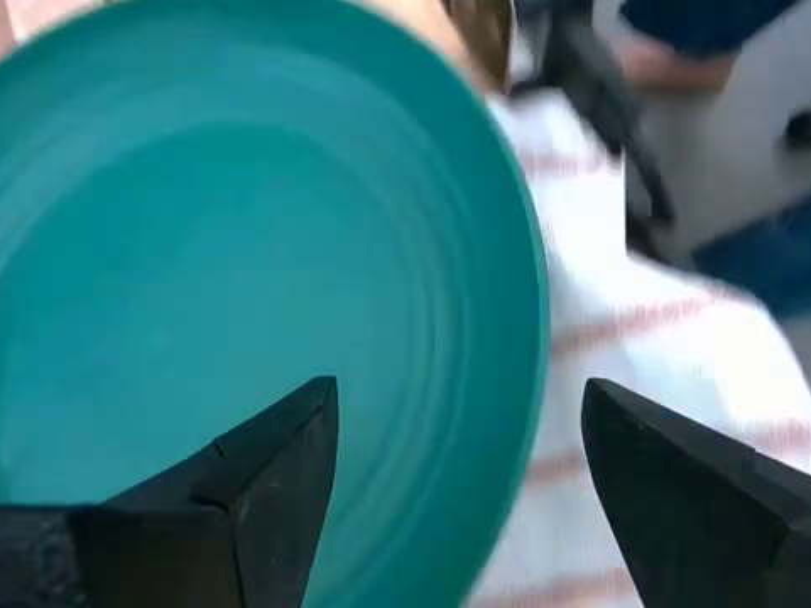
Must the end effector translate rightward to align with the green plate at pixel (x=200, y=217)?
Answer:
Nope.
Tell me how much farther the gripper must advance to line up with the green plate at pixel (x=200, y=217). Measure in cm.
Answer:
11.2
